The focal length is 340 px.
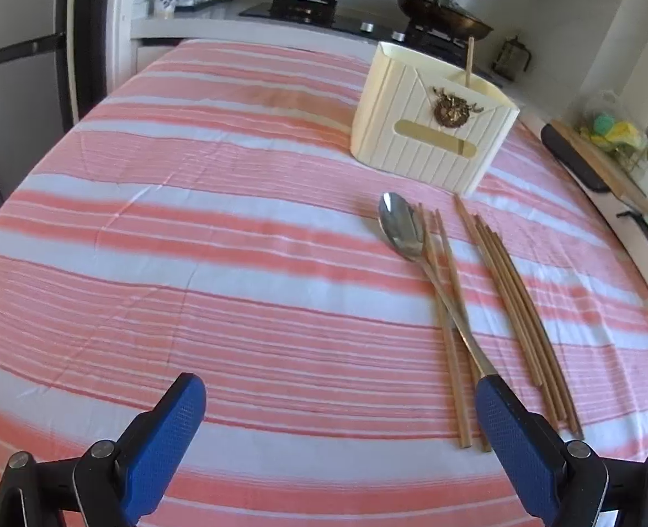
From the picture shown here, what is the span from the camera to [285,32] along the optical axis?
2.074 feet

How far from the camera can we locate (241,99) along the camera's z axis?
0.415 metres

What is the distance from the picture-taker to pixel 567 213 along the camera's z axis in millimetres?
450

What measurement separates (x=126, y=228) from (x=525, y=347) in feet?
1.089

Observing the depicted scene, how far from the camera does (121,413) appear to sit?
146 millimetres

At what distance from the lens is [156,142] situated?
313 millimetres

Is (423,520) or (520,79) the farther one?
(520,79)

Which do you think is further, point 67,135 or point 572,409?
point 67,135

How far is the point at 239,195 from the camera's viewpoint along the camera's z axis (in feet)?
0.930

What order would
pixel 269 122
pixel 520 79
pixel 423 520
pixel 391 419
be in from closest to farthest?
pixel 423 520
pixel 391 419
pixel 269 122
pixel 520 79

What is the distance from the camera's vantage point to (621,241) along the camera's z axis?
0.447 m

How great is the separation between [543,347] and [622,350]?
161mm

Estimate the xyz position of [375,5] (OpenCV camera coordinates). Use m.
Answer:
(0.181, -0.982, 1.011)

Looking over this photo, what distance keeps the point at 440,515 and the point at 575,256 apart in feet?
1.270

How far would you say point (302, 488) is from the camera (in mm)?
145

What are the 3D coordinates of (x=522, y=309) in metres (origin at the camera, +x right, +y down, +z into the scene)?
(0.180, 0.039, 0.270)

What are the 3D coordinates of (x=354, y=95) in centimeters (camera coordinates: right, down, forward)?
(4.8, -28.1, 51.9)

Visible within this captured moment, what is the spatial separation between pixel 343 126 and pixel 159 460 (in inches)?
16.55

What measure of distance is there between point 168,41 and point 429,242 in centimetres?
76.5

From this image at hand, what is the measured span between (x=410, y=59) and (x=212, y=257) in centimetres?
34.6

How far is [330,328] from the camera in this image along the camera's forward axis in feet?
0.710

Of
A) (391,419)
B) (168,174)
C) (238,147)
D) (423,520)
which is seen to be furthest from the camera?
(238,147)

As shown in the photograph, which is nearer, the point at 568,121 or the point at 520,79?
the point at 568,121
